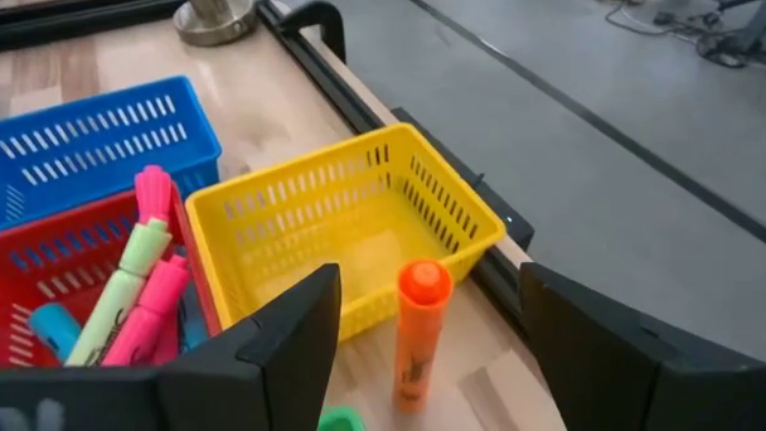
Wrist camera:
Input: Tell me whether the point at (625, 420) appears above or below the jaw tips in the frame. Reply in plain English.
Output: In the frame, the point at (625, 420) is below the jaw tips.
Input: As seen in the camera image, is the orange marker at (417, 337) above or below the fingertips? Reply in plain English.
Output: In the camera image, the orange marker at (417, 337) is below the fingertips.
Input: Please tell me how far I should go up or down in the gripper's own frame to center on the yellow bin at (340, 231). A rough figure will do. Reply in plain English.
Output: The up/down move of the end effector in its own frame that lines it up with the yellow bin at (340, 231) is 6cm down.
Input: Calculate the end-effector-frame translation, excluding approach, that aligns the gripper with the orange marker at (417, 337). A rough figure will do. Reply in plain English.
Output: The planar move that aligns the end effector with the orange marker at (417, 337) is 0cm to the left and 4cm down.
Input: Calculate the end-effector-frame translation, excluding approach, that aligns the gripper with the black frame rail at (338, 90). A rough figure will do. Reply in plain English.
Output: The planar move that aligns the end effector with the black frame rail at (338, 90) is 6cm to the left and 2cm up.
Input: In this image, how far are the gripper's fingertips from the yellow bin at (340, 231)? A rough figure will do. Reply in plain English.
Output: The yellow bin at (340, 231) lies roughly 19cm from the fingertips.
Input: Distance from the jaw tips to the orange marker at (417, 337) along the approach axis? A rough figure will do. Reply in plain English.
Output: Counting only the direction the gripper points, the orange marker at (417, 337) is ahead of the jaw tips by 3cm.
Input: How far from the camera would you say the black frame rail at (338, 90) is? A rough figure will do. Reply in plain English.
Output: The black frame rail at (338, 90) has a depth from the camera of 39cm.
